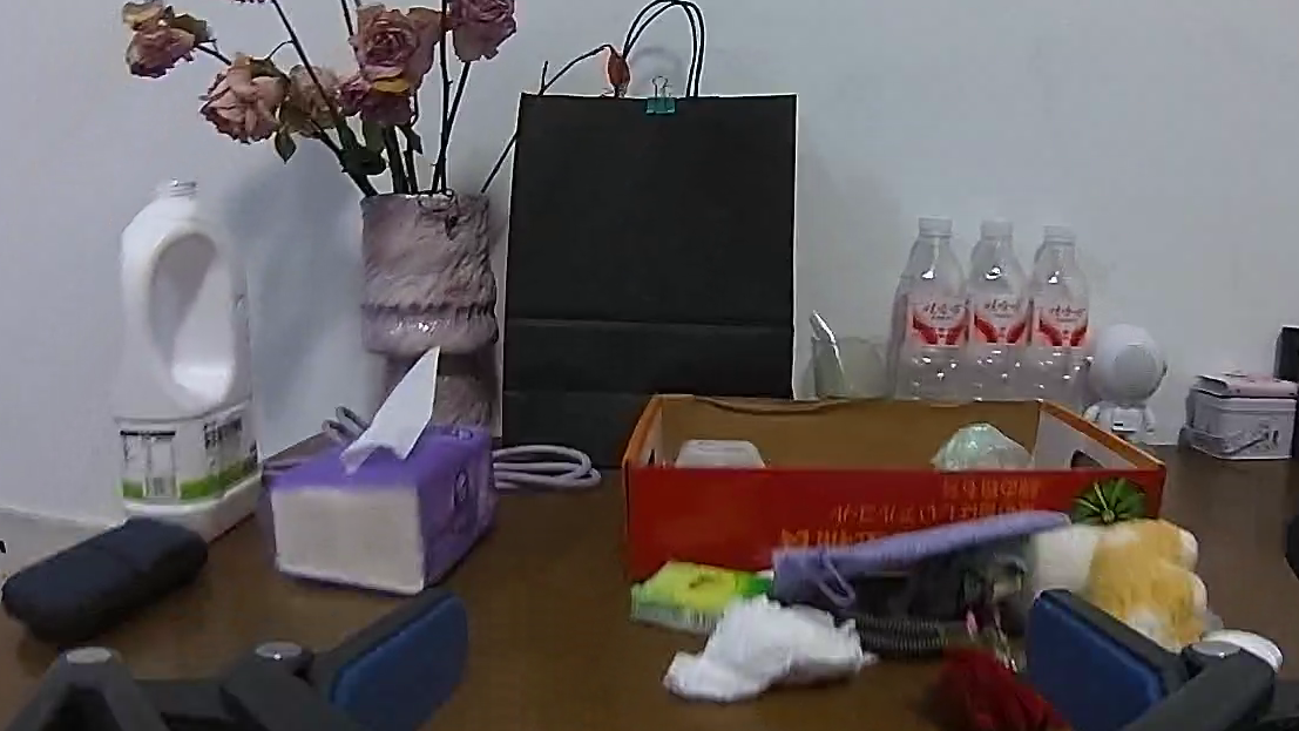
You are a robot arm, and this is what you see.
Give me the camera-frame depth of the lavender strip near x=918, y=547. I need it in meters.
Maybe 0.392 meters.
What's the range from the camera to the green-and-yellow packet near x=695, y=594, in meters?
The depth is 0.430 meters.
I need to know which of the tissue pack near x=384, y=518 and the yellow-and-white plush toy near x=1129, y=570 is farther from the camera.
The tissue pack is the farther one.
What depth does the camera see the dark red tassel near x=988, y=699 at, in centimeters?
I'd say 31.1 centimeters.
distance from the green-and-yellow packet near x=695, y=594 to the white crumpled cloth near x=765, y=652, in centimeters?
I get 7.6 centimeters.
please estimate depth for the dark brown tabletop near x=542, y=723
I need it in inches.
Somewhere near 13.2 inches.
